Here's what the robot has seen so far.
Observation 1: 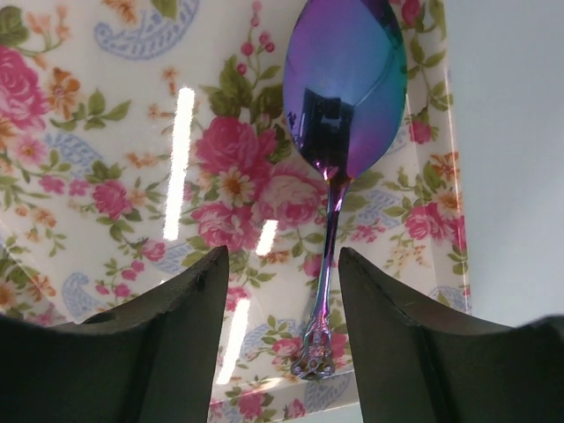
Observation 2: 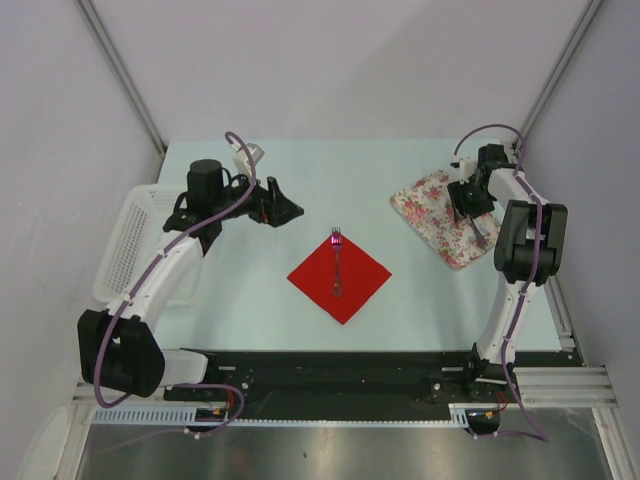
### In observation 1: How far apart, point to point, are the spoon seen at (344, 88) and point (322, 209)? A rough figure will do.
5 centimeters

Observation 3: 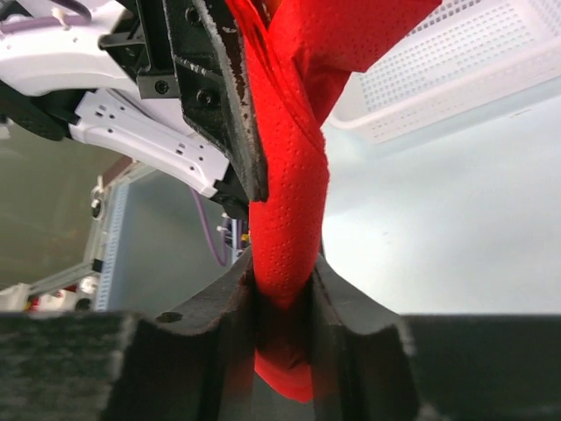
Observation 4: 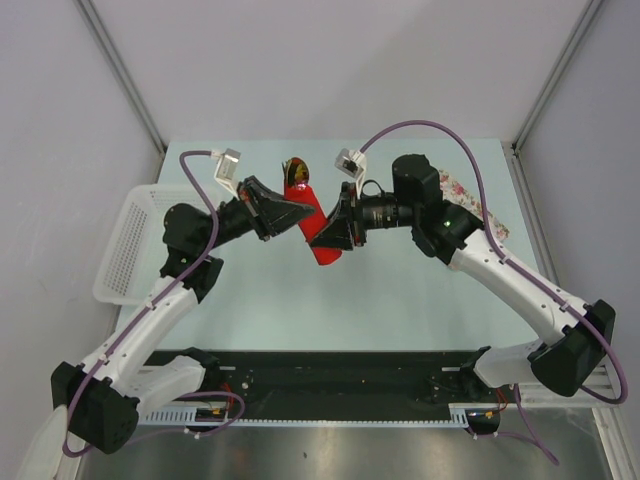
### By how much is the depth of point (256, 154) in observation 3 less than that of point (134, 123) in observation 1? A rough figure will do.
5 centimeters

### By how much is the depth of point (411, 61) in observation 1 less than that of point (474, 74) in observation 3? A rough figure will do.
28 centimeters

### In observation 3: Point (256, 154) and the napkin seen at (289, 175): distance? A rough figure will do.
1 centimeter

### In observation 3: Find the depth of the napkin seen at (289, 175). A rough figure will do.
9 centimeters

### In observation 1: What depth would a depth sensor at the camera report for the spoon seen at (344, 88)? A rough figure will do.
12 centimeters

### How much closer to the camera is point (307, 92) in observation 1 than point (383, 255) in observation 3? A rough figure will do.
36 centimeters

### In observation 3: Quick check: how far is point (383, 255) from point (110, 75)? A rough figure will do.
39 centimeters

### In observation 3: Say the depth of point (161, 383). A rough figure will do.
4 centimeters

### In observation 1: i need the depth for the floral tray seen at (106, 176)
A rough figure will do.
14 centimeters

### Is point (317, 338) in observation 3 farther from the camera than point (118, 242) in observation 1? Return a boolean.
false

